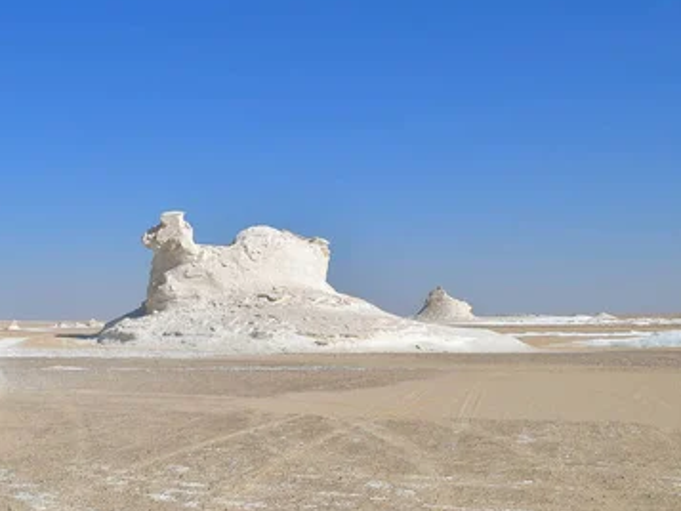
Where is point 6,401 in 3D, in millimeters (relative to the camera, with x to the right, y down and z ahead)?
(-6428, 2817, 17490)

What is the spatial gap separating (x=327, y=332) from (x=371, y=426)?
91.1 ft

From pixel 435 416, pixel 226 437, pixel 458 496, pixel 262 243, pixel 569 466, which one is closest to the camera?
pixel 458 496

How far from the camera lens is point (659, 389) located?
20.5 m

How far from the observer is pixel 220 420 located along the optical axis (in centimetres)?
1451

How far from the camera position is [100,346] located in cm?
4408

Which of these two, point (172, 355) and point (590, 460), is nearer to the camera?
point (590, 460)

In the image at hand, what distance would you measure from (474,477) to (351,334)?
32394mm

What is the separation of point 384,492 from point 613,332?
68.8 meters

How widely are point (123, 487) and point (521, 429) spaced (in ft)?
22.1

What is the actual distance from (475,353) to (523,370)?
1316 cm

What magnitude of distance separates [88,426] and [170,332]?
29846 mm

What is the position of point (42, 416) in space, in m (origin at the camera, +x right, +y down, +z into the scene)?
(-4.87, 2.64, 14.91)

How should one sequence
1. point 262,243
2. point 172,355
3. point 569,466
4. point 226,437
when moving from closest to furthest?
point 569,466 → point 226,437 → point 172,355 → point 262,243

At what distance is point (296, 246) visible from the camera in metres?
50.0

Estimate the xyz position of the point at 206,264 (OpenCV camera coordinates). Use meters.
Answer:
(-6.86, 0.45, 47.69)

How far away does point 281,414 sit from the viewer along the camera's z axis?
15.4 meters

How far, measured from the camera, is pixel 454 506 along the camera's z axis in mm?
8132

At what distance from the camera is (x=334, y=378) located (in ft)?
79.0

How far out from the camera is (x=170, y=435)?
41.5 ft

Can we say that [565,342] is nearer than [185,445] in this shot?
No

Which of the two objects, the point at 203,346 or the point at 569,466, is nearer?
the point at 569,466

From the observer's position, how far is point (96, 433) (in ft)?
41.9
